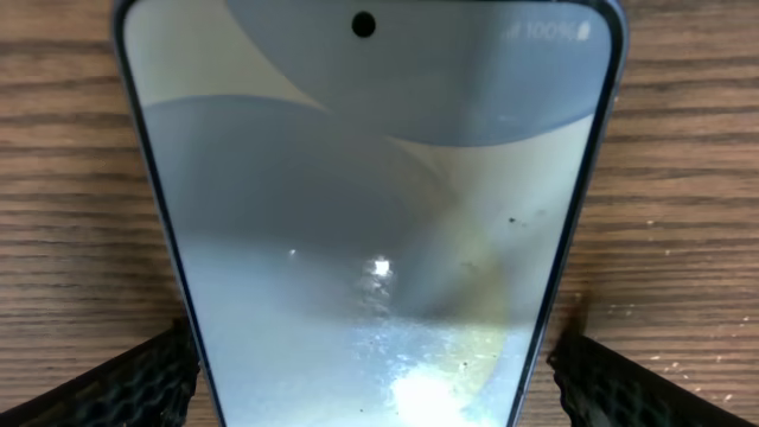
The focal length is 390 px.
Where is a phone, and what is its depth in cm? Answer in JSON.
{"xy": [370, 131], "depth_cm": 6.6}
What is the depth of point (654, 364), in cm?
9.7
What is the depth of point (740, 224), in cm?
7.8
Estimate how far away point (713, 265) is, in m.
0.08
